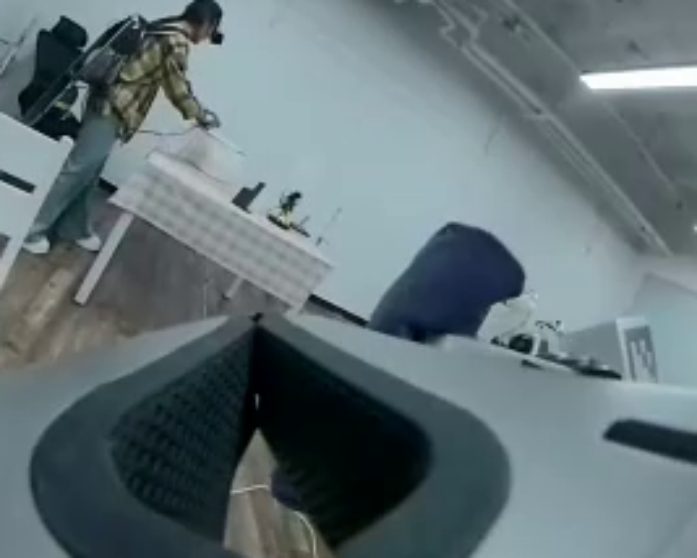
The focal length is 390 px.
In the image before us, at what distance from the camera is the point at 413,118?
11.336 ft

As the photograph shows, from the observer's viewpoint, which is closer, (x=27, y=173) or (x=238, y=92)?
(x=27, y=173)

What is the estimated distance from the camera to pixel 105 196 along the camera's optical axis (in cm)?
259.4

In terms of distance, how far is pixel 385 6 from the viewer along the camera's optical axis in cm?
295.5

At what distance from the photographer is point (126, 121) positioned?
1.484 meters

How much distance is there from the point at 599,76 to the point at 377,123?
1.819m

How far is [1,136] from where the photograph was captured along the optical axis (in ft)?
1.627

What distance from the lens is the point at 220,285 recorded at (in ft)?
9.219

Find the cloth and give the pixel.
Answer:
(447, 280)

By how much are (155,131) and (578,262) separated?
16.673 ft

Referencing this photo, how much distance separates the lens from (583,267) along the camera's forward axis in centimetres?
508.5

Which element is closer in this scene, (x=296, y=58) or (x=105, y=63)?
(x=105, y=63)

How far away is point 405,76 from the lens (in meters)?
3.279

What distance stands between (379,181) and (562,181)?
7.930 ft

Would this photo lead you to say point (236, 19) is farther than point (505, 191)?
No

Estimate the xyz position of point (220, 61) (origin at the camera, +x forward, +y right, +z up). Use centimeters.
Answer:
(263.8, -97.5, 167.9)

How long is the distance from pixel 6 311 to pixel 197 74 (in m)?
2.299

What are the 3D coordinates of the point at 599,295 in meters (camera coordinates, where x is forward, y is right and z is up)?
(5.441, 3.430, -0.413)
